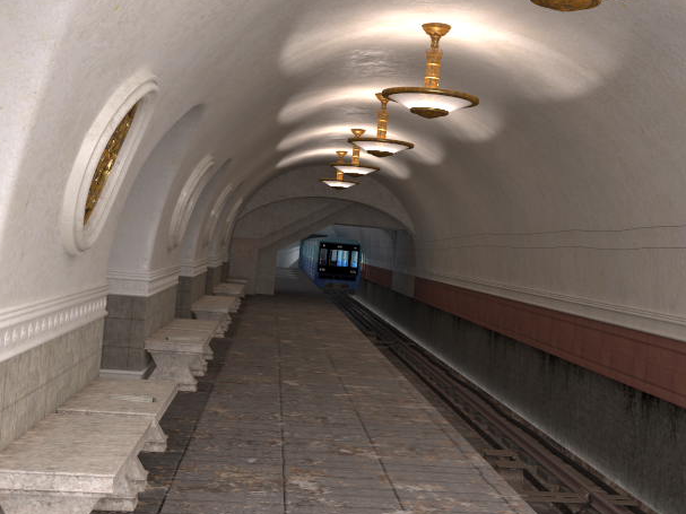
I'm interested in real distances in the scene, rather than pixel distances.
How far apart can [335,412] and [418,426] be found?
93 centimetres

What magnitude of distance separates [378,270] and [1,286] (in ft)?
120

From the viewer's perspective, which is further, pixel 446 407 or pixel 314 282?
pixel 314 282

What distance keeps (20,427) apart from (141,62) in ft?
7.16

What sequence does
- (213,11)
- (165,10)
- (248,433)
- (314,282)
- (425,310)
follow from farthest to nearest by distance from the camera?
(314,282), (425,310), (248,433), (213,11), (165,10)

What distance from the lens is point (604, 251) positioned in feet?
41.9

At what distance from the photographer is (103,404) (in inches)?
264

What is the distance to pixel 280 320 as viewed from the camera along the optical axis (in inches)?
850

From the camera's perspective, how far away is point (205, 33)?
6.93 metres

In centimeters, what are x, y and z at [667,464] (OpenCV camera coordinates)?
(353, 227, 1070)

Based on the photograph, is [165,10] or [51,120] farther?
[165,10]

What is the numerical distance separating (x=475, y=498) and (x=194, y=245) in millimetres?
10506

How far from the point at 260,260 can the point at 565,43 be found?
22.9m

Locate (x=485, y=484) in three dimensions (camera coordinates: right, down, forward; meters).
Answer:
(1.05, 1.68, 7.38)

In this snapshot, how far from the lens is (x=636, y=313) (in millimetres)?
11607

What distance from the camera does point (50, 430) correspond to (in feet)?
18.9

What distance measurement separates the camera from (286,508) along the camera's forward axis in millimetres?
6346

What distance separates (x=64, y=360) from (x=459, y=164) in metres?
12.8

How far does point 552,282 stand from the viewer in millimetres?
15351

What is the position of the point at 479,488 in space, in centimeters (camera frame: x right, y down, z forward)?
(99, 168, 722)

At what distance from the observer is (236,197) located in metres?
22.7

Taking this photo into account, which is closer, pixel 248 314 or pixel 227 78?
pixel 227 78

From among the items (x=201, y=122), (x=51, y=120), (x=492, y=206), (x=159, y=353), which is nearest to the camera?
(x=51, y=120)
